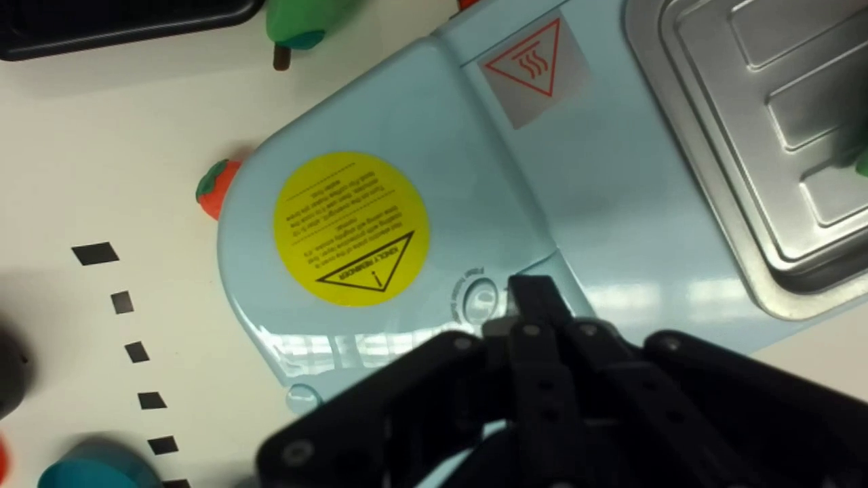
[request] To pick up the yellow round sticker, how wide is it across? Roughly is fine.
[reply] The yellow round sticker is approximately 6 centimetres in width.
